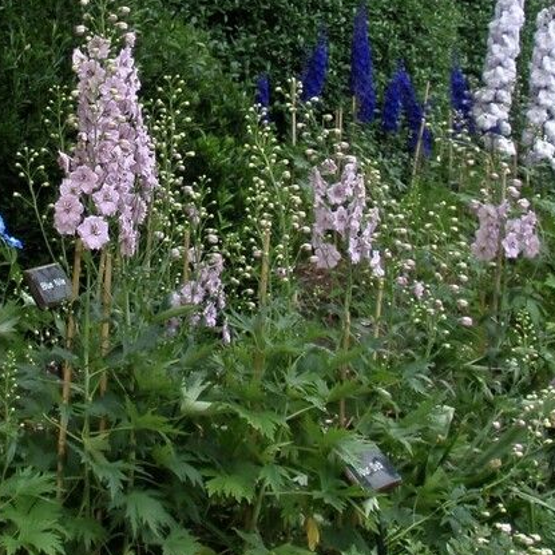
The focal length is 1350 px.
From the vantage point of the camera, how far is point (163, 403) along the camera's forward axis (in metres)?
3.35

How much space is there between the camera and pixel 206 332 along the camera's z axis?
4.35 metres

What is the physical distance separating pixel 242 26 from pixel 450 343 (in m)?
2.89

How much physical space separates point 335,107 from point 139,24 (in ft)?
7.95

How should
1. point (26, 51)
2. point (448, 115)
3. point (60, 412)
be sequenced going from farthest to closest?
1. point (448, 115)
2. point (26, 51)
3. point (60, 412)

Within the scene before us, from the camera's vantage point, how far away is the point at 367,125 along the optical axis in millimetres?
7563

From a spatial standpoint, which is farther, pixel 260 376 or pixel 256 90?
pixel 256 90

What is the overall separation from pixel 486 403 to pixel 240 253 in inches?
46.5

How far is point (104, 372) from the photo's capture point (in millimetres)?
3311

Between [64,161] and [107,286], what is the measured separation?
1.27 ft

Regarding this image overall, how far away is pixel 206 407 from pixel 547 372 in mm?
2038

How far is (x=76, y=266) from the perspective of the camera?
337 centimetres

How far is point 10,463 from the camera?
3279 mm

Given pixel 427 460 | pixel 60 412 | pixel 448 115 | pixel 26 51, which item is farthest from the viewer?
pixel 448 115

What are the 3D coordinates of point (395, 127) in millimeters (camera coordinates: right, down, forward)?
(663, -844, 7569)

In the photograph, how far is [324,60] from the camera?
6824 millimetres

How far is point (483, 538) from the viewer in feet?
11.9

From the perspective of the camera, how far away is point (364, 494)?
134 inches

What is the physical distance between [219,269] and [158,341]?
61cm

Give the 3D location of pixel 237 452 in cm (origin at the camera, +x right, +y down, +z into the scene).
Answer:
(-10, 44, 338)

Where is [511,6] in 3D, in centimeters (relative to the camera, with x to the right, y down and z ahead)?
(107, -125, 615)

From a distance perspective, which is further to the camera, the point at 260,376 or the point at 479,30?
the point at 479,30

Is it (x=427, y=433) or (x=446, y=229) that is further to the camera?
(x=446, y=229)
